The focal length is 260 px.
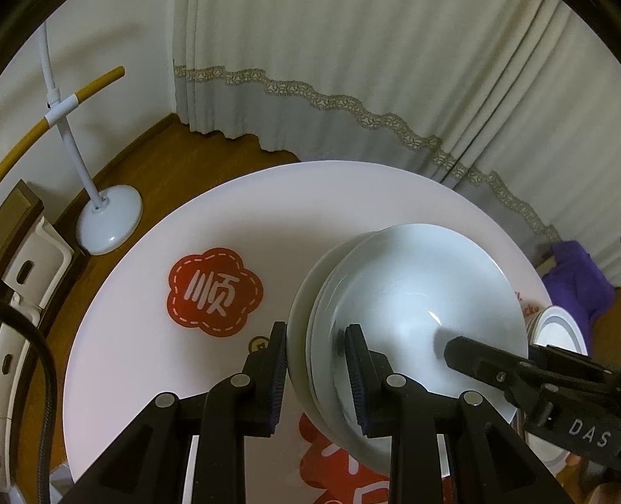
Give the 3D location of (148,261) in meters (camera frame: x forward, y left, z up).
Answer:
(0.231, 0.163, -0.009)

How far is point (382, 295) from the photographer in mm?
156

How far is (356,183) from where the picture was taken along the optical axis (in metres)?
0.346

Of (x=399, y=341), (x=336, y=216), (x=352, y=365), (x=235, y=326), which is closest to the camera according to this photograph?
(x=352, y=365)

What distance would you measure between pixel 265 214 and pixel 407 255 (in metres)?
0.179

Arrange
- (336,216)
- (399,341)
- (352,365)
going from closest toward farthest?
(352,365)
(399,341)
(336,216)

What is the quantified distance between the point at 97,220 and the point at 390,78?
4.766ft

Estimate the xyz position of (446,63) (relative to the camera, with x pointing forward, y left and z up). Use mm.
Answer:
(610, -438, 617)

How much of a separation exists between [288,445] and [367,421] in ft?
0.551

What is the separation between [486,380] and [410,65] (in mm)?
942

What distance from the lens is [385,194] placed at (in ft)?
1.156

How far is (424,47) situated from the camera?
61.5 centimetres

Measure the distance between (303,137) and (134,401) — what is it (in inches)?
47.96

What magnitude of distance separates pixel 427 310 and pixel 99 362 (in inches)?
11.06

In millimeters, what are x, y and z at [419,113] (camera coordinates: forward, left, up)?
(800, -387, 499)

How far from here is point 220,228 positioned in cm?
26.7

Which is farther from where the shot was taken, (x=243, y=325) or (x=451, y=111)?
(x=451, y=111)

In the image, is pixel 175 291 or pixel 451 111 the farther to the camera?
pixel 451 111

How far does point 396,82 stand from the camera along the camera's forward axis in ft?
2.507

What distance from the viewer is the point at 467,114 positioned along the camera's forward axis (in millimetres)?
680

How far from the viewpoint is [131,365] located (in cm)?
17.9

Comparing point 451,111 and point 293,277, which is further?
point 451,111

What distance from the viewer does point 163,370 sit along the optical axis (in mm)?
186
